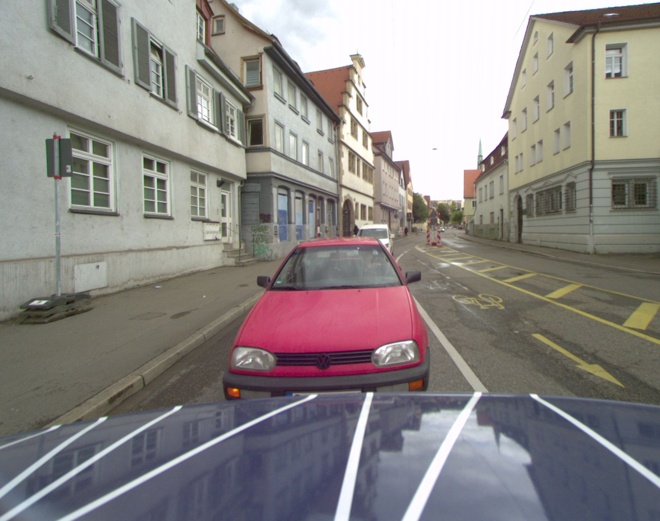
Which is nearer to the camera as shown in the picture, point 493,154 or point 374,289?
point 374,289

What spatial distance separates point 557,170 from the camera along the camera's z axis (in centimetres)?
1657

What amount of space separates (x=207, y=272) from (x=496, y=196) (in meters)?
28.0

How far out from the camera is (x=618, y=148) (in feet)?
43.0

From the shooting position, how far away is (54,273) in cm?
642

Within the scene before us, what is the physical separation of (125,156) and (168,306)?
3835 mm

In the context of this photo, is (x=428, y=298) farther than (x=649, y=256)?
No

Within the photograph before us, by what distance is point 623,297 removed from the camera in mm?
6539

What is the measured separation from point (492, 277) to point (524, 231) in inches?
634

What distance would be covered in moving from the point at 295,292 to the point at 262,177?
10.7 meters

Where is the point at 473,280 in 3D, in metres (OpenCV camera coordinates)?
(4.39, 0.62, 9.33)

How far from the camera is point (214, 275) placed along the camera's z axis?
37.5 feet

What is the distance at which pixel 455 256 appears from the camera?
16.5m

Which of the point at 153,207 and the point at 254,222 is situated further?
the point at 254,222

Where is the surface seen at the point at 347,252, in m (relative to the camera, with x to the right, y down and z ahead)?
(0.25, -0.12, 4.11)

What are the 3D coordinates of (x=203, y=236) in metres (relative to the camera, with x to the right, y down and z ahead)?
(-4.16, -0.86, 11.39)

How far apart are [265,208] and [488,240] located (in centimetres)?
2470

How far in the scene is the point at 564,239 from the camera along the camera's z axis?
16.3 meters

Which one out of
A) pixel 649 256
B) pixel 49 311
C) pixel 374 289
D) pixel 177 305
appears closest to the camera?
pixel 374 289

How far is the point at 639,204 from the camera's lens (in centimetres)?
1450

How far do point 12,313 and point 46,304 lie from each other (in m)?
0.51

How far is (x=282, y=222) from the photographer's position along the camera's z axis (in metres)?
15.8

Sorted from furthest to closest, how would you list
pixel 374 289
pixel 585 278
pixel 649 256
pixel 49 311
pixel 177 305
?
1. pixel 649 256
2. pixel 585 278
3. pixel 177 305
4. pixel 49 311
5. pixel 374 289
